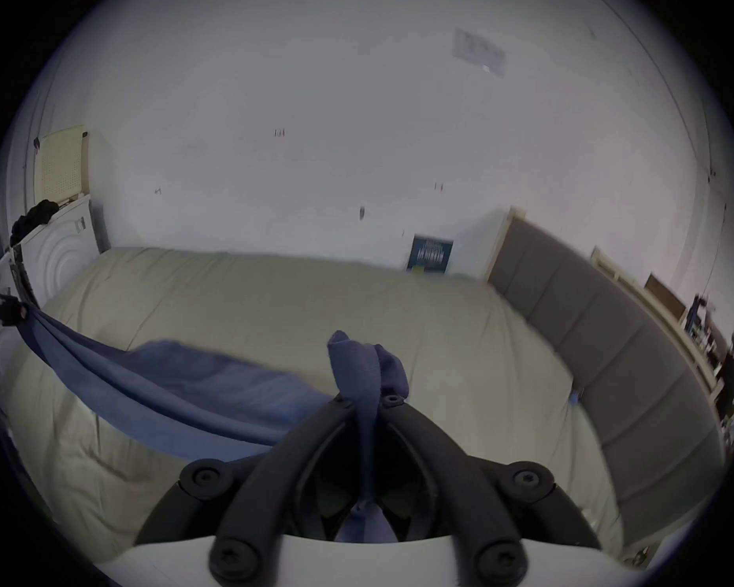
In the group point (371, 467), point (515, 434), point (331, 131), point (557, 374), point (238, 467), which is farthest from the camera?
point (331, 131)

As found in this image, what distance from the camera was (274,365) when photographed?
1.310 ft

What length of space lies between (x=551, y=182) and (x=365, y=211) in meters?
0.88

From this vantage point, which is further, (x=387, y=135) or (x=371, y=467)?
(x=387, y=135)

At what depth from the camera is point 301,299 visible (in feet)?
1.94

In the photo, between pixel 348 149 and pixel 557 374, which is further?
pixel 348 149

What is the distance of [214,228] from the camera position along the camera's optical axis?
31.40 inches

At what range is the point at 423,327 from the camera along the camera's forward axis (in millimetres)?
551

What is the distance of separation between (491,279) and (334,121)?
850mm

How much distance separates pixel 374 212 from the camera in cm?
81.1

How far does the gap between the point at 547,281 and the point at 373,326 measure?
0.54m

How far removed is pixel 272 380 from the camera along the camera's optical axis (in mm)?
354

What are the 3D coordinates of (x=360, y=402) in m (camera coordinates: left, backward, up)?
(0.003, -0.093, -0.049)

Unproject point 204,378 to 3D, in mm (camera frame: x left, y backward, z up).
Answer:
(301, -323, -156)

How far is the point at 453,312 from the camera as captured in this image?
0.62m

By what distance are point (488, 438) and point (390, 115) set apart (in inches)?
36.77

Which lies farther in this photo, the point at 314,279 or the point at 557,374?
the point at 314,279

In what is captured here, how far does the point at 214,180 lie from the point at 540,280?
4.039ft

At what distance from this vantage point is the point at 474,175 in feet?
2.38

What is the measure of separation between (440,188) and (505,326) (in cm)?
54.6

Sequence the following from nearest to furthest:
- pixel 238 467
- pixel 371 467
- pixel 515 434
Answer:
pixel 238 467
pixel 371 467
pixel 515 434

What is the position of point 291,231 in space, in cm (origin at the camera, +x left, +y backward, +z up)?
(29.9, -83.5, 24.5)

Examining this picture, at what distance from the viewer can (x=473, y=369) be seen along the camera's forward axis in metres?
0.44
